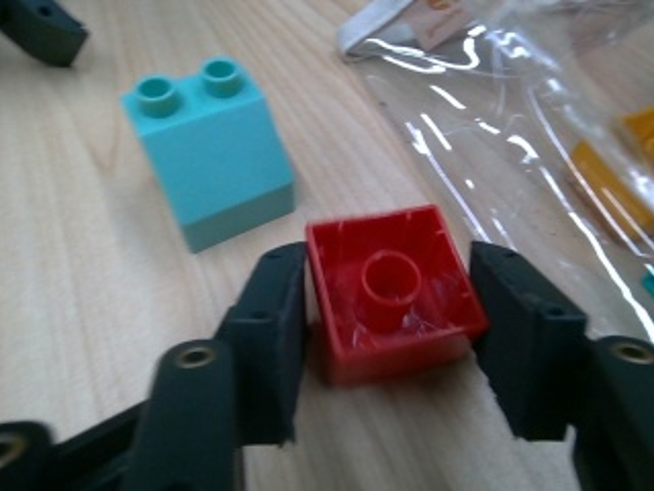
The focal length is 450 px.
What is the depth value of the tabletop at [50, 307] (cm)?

10.7 cm

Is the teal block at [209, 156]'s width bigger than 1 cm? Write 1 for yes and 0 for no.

1

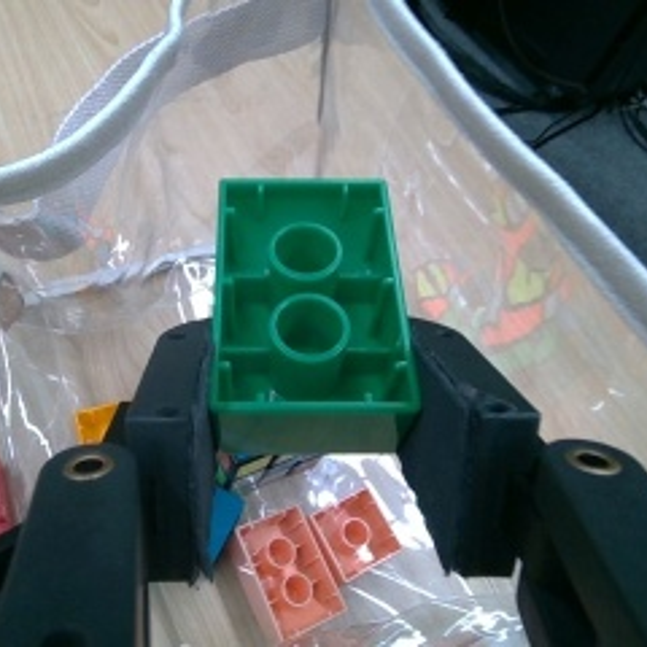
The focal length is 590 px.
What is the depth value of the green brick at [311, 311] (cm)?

9.1 cm

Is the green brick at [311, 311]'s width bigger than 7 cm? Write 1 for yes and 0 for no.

0

